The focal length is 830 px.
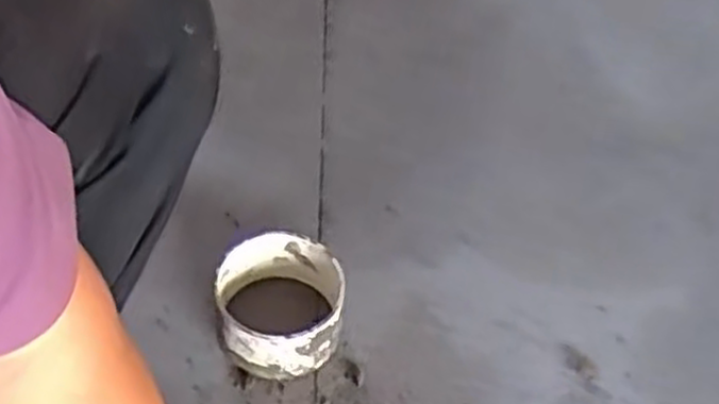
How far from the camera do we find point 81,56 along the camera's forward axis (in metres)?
0.344

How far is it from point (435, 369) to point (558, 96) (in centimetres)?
45.5

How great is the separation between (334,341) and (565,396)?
0.206 meters

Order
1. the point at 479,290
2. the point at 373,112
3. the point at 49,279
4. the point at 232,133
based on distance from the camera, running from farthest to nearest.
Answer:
the point at 373,112, the point at 232,133, the point at 479,290, the point at 49,279

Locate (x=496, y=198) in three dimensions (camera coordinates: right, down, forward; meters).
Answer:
(0.143, -0.005, 0.877)

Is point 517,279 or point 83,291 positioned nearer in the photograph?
point 83,291

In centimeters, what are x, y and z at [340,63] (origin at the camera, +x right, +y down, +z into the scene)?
(-2.5, -18.2, 107.0)

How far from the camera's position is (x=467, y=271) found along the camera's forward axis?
809mm

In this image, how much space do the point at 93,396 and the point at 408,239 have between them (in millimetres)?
516

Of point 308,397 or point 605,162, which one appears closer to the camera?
point 308,397

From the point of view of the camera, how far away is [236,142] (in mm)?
877

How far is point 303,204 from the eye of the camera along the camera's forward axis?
844 mm

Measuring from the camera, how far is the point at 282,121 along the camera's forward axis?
0.922m

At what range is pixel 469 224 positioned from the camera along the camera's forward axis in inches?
33.07

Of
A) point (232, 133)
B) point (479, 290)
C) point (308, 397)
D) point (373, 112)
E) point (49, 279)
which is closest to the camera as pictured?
point (49, 279)

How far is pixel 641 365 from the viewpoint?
0.767 meters

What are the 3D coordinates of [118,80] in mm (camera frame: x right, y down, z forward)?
(-104, -52, 348)

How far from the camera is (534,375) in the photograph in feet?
2.464

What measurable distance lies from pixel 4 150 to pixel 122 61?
0.073 metres

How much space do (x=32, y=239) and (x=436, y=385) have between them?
19.21 inches

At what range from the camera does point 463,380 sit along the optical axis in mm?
739

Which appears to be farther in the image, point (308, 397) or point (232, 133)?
point (232, 133)

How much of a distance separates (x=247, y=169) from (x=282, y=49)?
23.9 cm
